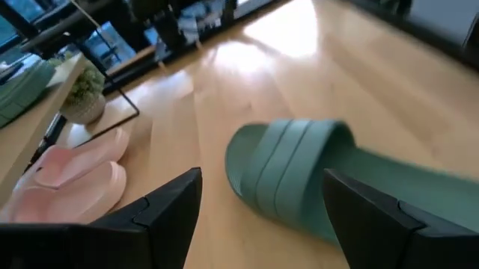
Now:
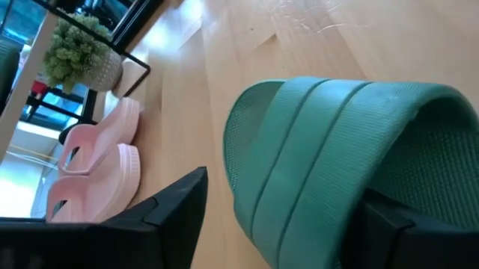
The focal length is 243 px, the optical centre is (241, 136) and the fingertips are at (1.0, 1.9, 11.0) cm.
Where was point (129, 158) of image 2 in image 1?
[119, 172]
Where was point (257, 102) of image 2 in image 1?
[252, 133]
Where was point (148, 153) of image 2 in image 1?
[133, 173]
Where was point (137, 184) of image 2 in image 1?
[120, 195]
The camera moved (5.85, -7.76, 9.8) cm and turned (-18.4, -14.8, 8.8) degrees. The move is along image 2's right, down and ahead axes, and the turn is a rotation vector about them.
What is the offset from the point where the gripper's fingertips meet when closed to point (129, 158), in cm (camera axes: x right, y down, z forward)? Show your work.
Same point in image 1: (119, 172)
Lens distortion: small
With the camera's turn undone = (119, 172) rotated by (18.4, 14.8, -8.8) degrees = (191, 106)
Parallax in x = 191 − 129 = 62 px
Pixels from centre = 191 − 241 = -50 px
Depth = (focal length × move right − pixels from centre × move ahead) / parallax = (243 × 5.85 − (-50) × 9.8) / 62 = (1421.55 − (-490)) / 62 = 1911.55 / 62 = 30.8 cm
Right of the camera = (x − centre x) × depth / focal length = (129 − 241) × 30.8 / 243 = -14.2 cm
Down from the camera = (y − centre y) × depth / focal length = (158 − 136) × 30.8 / 243 = 2.8 cm
Offset = (right, down, depth) − fingertips = (-14.2, 2.8, 30.8) − (1.0, 1.9, 11.0) = (-15.2, 0.9, 19.8) cm
Between the fingers? no
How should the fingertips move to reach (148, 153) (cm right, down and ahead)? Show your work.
Same point in image 1: (133, 173)
Lens distortion: small
With the camera's turn undone = (133, 173) rotated by (18.4, 14.8, -8.8) degrees = (203, 105)
Parallax in x = 203 − 148 = 55 px
Pixels from centre = 203 − 241 = -38 px
Depth = (focal length × move right − pixels from centre × move ahead) / parallax = (243 × 5.85 − (-38) × 9.8) / 55 = (1421.55 − (-372.4)) / 55 = 1793.95 / 55 = 32.6 cm
Right of the camera = (x − centre x) × depth / focal length = (148 − 241) × 32.6 / 243 = -12.5 cm
Down from the camera = (y − centre y) × depth / focal length = (153 − 136) × 32.6 / 243 = 2.3 cm
Offset = (right, down, depth) − fingertips = (-12.5, 2.3, 32.6) − (1.0, 1.9, 11.0) = (-13.5, 0.4, 21.6) cm
Between the fingers? no
